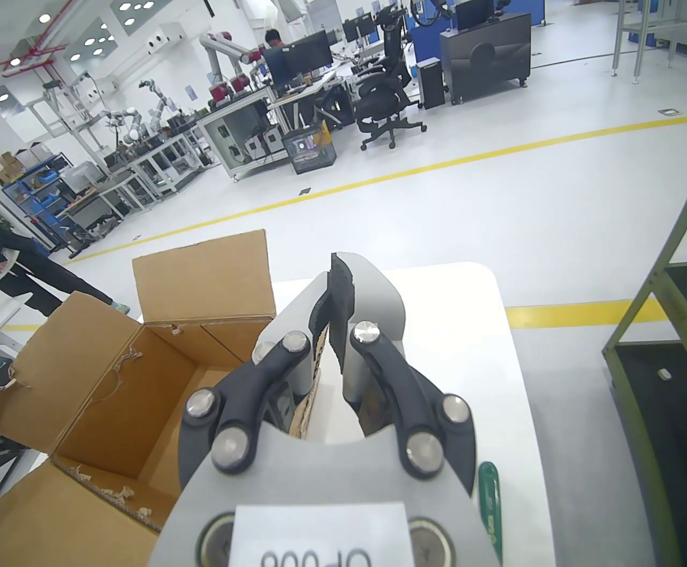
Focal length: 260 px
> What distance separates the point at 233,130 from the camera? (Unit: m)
3.402
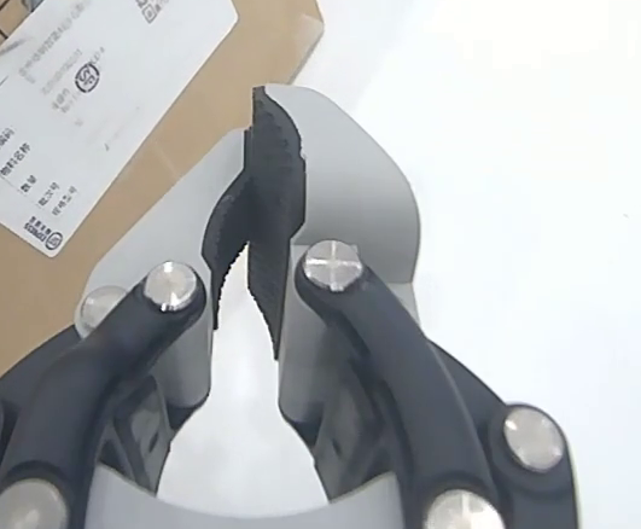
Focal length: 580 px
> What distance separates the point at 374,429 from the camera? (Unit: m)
0.078
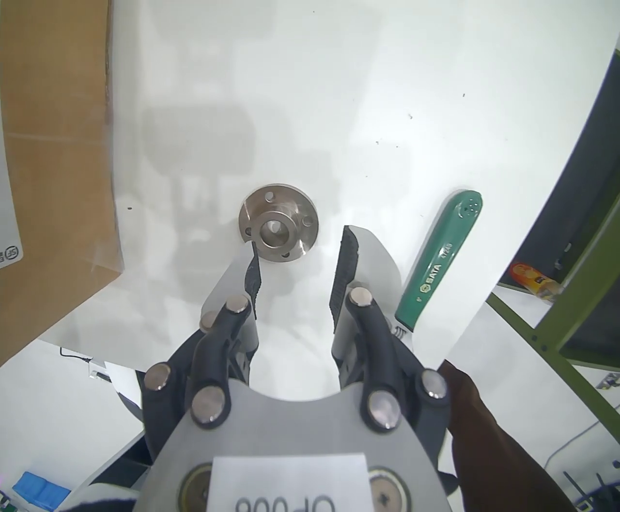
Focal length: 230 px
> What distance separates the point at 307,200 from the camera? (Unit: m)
0.153
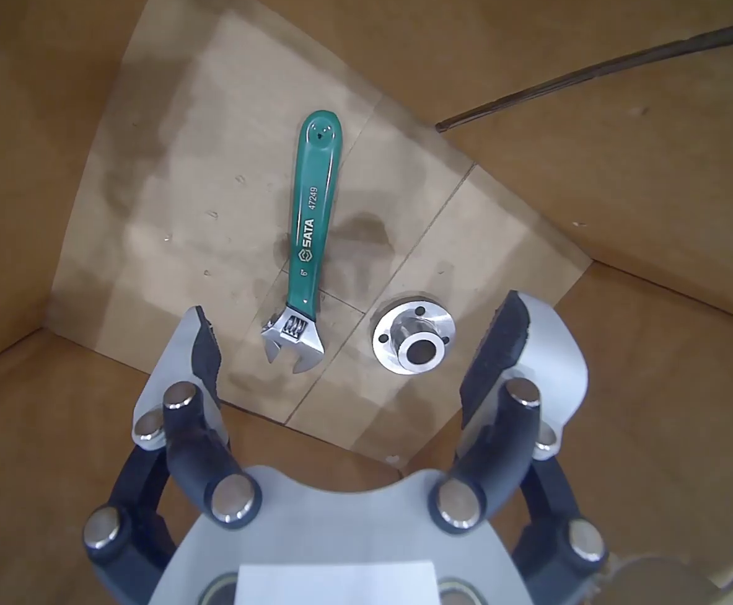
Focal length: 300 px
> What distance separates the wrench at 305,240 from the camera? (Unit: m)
0.166
